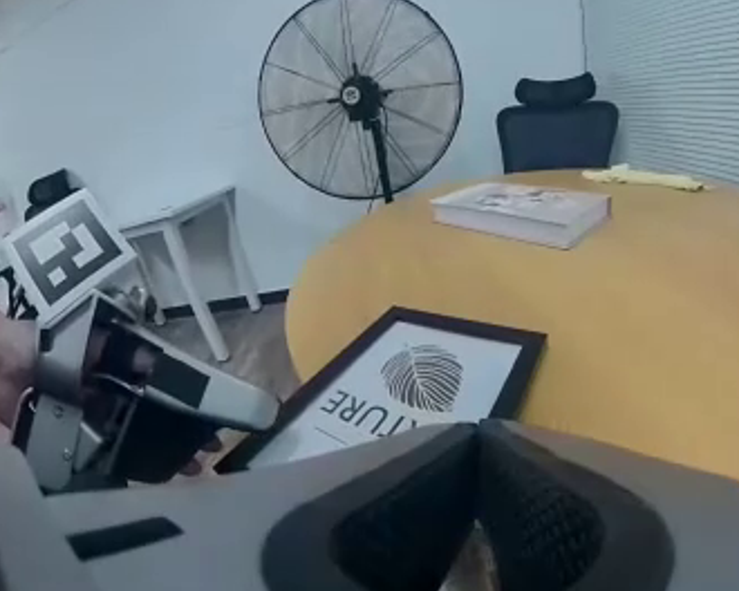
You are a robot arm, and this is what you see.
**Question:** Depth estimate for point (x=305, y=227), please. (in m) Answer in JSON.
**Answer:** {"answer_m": 1.963}

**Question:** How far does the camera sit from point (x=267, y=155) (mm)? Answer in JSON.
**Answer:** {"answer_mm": 1800}

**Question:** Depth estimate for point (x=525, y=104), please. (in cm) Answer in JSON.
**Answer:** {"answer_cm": 119.9}

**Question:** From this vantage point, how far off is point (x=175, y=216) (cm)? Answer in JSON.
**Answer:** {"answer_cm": 146.1}

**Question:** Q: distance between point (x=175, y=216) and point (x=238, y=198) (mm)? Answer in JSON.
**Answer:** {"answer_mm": 527}

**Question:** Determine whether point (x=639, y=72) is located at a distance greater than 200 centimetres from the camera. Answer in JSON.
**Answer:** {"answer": false}

